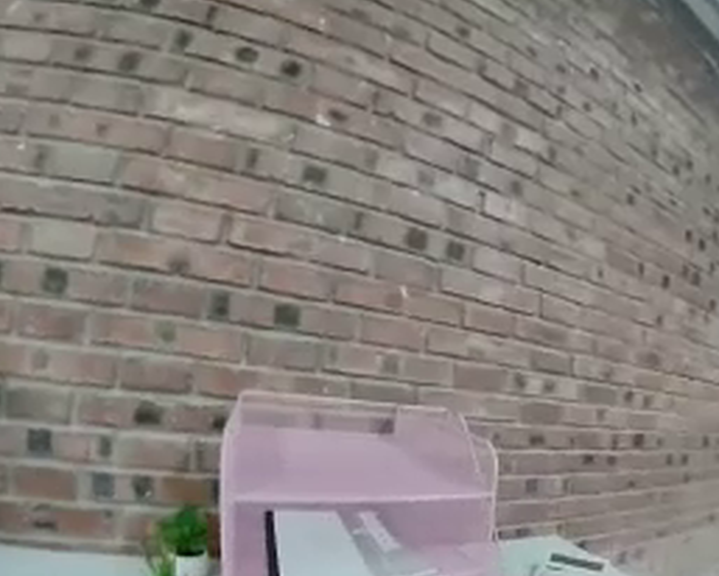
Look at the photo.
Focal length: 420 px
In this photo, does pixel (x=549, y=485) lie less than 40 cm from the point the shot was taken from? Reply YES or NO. NO
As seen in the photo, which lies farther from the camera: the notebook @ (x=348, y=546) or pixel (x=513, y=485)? pixel (x=513, y=485)
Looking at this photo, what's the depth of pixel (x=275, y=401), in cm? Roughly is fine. approximately 70 cm
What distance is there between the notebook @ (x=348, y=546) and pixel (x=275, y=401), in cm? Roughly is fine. approximately 35 cm
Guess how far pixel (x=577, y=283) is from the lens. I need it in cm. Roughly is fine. approximately 88 cm
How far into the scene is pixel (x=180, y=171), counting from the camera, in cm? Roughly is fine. approximately 71 cm
